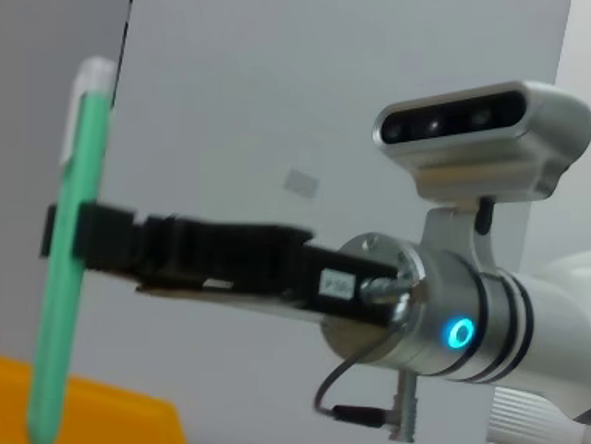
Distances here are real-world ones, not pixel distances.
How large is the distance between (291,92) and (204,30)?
0.104 meters

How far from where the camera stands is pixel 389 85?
0.860 metres

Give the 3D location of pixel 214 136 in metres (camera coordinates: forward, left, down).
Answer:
(0.890, 0.077, -0.081)

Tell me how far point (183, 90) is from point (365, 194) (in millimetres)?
202

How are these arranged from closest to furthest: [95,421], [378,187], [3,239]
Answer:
[95,421]
[3,239]
[378,187]

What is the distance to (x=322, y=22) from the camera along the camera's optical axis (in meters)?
0.873

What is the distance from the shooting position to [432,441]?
845 millimetres

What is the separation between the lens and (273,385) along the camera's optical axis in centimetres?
87.3

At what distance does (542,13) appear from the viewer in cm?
83.8

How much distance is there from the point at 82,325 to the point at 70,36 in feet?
0.926

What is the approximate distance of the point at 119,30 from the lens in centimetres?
89.5

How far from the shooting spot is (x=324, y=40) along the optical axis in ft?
2.863

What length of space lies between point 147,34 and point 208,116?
101 mm

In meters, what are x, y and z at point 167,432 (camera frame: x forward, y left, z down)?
(0.503, 0.068, 0.113)

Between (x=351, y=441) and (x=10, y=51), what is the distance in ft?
1.474

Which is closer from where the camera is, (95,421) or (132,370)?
(95,421)

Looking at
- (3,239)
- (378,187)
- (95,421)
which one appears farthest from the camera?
(378,187)

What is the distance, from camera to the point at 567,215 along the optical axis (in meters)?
2.522

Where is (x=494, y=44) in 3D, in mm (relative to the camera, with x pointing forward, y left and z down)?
(845, -174, -156)

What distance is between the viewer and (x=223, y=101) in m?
0.889

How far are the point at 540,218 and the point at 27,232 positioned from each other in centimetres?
195.9
